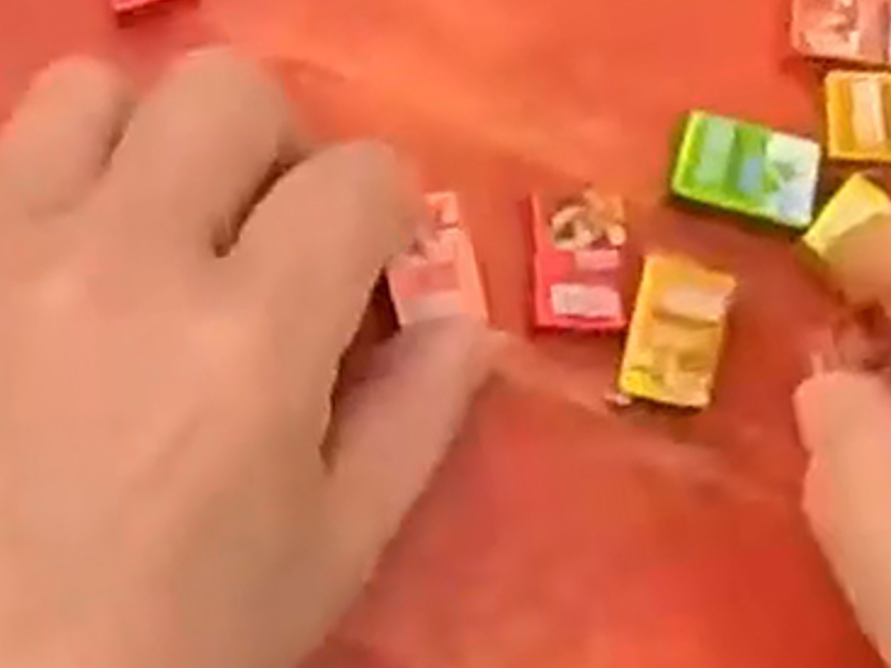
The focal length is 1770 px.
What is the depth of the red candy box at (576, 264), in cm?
31.5
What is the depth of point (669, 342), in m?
0.31
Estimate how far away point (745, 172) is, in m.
0.32
